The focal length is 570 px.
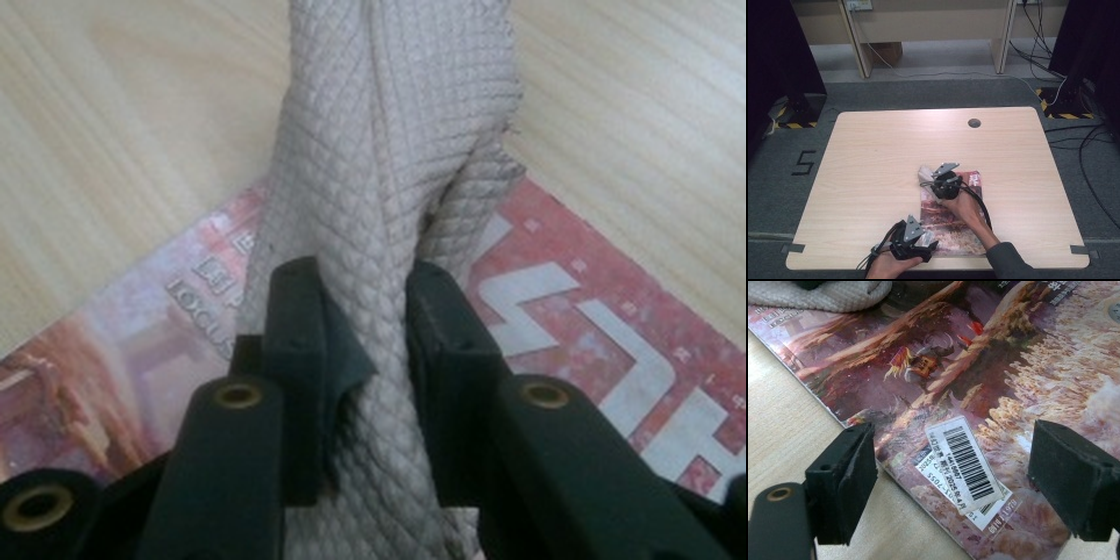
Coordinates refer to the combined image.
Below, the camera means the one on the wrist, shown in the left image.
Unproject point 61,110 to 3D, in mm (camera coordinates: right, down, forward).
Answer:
(-81, -44, 138)

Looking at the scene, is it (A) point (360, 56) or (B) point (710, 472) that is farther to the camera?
(B) point (710, 472)

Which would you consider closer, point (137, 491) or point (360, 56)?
point (137, 491)

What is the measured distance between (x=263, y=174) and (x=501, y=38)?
0.060m

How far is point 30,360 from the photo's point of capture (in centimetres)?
10.6

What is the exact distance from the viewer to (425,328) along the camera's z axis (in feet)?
0.255

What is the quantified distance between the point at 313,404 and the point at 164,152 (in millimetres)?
92

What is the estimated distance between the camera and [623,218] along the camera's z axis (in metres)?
0.144

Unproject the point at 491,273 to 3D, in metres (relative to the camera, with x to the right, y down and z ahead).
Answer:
(0.024, -0.001, 0.124)

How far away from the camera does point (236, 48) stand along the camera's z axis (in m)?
0.153

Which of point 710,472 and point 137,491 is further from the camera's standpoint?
point 710,472

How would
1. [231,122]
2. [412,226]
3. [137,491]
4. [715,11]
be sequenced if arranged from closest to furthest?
[137,491]
[412,226]
[231,122]
[715,11]

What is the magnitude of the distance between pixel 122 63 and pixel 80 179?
3.8cm

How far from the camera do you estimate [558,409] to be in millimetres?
67

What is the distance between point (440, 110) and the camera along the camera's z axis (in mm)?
99

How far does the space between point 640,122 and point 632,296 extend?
5.8cm

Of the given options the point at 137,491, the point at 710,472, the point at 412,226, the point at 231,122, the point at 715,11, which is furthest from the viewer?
the point at 715,11

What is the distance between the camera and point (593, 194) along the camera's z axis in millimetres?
146

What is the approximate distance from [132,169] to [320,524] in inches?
3.82

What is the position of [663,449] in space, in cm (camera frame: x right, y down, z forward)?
(5.4, 3.2, 11.4)

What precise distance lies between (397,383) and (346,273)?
0.017 meters

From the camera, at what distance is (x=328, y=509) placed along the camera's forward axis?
0.078m

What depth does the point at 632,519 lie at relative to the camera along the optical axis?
5.2 cm
